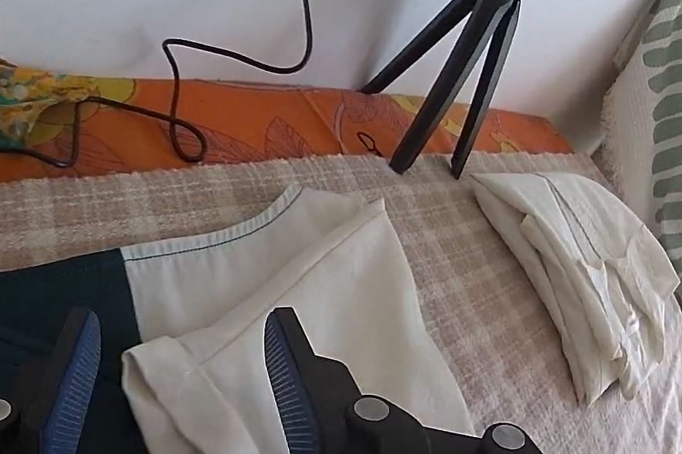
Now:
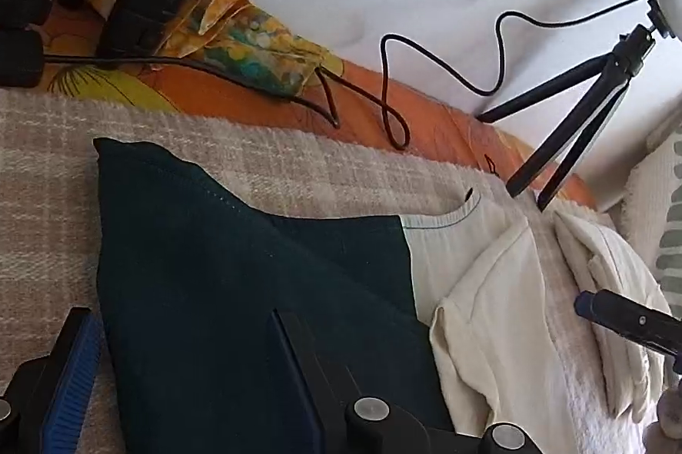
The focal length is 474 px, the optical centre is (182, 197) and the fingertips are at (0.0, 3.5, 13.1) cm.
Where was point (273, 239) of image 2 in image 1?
out of view
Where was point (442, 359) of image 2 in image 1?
[146, 412]
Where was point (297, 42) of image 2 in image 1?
[62, 81]
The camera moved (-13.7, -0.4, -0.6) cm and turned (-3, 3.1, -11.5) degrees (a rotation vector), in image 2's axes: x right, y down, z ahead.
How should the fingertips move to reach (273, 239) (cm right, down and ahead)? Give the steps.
Match in image 1: out of view, so can't triangulate
Estimated depth ≈ 15.1 cm
Right of the camera = (x - centre x) × depth / focal length = (273 - 182) × 15.1 / 474 = 2.9 cm
Down from the camera = (y - centre y) × depth / focal length = (239 - 197) × 15.1 / 474 = 1.3 cm
From the fingertips = (right, down, depth) - fingertips = (2.9, 1.3, 15.1) - (0.0, 3.5, 13.1) = (2.9, -2.2, 2.0) cm
Between the fingers? no
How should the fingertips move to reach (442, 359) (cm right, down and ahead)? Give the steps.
Match in image 1: (146, 412)
Lens distortion: too large to triangulate
Estimated depth ≈ 16.2 cm
Right of the camera ≈ 10.5 cm
Down from the camera ≈ 6.5 cm
From the fingertips = (right, down, depth) - fingertips = (10.5, 6.5, 16.2) - (0.0, 3.5, 13.1) = (10.5, 3.0, 3.1) cm
Between the fingers? no
